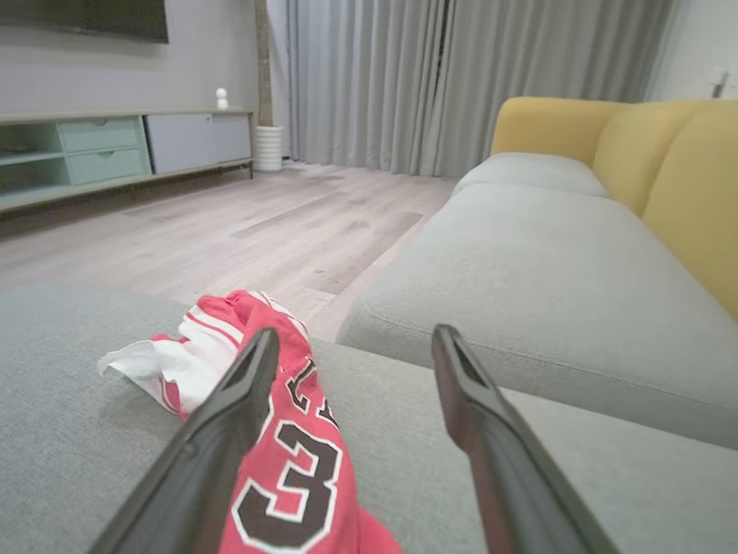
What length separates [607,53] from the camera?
9.154ft

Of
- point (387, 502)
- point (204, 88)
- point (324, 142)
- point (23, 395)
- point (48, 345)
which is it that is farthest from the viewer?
point (324, 142)

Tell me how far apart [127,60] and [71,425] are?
2670 mm

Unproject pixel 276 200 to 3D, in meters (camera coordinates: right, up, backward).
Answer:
(-0.585, 0.479, -2.404)

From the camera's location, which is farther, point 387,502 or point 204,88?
point 204,88

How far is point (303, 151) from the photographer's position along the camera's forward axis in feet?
12.625

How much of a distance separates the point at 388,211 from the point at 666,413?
6.454ft

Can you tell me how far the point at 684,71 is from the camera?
6.870 feet

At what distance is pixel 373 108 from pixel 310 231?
2.056m

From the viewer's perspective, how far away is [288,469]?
18.2 centimetres

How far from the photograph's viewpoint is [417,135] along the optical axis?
343.4cm

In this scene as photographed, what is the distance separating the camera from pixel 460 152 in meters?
3.367

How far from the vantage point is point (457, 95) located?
127.36 inches

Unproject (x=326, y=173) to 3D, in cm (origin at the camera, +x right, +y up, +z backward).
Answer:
(-37.3, 89.0, -334.6)

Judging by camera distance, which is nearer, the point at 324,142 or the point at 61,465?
the point at 61,465

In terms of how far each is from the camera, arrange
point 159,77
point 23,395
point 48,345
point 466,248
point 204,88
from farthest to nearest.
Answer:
point 204,88 → point 159,77 → point 466,248 → point 48,345 → point 23,395

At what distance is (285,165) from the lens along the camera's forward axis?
361.6 cm

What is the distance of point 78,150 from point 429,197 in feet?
6.654

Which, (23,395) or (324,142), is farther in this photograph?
(324,142)

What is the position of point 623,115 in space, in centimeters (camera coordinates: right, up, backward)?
(118.5, 74.8, -185.4)

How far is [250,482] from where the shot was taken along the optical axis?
16.9cm

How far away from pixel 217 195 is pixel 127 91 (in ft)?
2.530

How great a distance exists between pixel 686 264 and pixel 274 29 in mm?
3609
